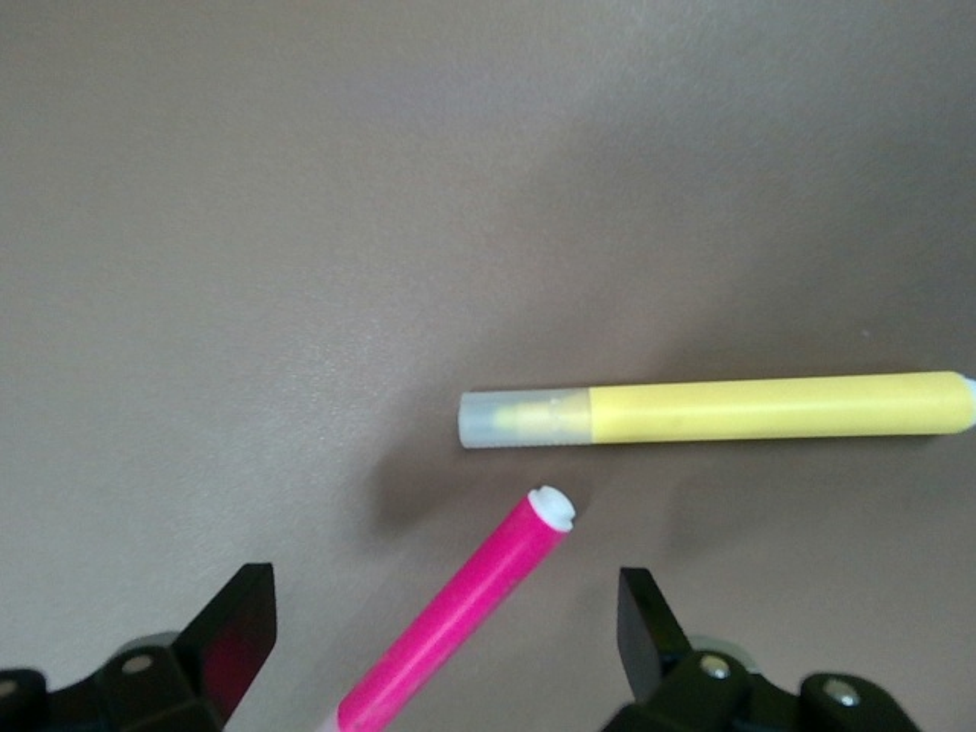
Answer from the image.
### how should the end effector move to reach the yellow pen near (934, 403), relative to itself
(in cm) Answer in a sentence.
Travel 12.7cm to the right, 5.1cm up and 0.5cm back.

